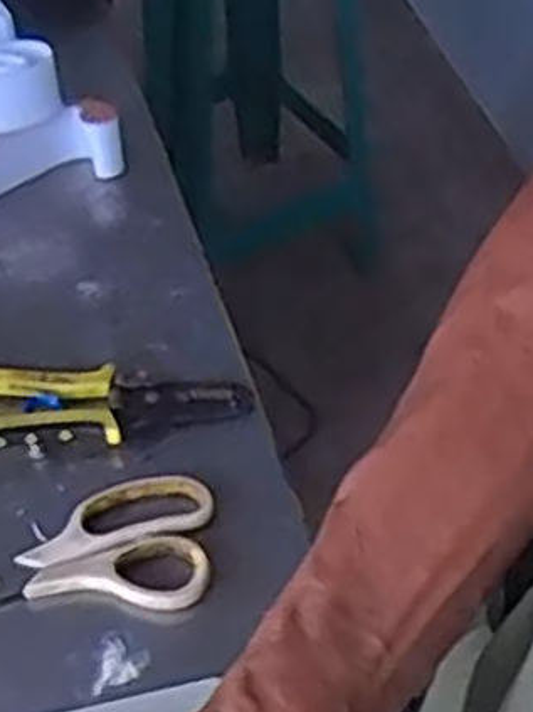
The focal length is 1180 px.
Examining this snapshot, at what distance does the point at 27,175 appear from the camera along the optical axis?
811 millimetres

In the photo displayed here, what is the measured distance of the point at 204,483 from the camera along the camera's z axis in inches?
24.08

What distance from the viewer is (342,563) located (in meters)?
0.346

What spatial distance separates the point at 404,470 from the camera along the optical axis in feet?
1.198

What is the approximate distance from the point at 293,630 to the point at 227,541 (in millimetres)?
267

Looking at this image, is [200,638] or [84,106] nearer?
[200,638]

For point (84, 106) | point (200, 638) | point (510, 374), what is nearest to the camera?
point (510, 374)

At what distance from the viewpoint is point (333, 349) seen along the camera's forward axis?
1.712 m

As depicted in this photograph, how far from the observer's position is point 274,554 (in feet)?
1.939

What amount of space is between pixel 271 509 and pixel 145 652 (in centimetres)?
10.6

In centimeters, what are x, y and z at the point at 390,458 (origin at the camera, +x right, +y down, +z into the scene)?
(3.8, 3.2, 36.8)

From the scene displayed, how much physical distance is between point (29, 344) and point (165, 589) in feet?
0.619

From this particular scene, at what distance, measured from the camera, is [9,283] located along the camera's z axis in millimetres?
745

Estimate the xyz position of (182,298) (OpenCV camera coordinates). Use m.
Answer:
(-0.052, -0.034, 0.728)

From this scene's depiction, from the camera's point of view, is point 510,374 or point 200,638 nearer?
point 510,374

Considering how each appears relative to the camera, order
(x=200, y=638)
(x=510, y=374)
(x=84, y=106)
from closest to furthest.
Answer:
(x=510, y=374) < (x=200, y=638) < (x=84, y=106)

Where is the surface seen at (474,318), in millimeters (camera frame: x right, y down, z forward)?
(68, -11, 396)

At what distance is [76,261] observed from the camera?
0.766 m

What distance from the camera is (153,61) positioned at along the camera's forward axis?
1.516 meters

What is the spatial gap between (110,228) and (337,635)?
51.0 centimetres

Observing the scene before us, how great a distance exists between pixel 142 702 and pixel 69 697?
34 millimetres

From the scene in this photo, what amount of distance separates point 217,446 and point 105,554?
0.097 meters
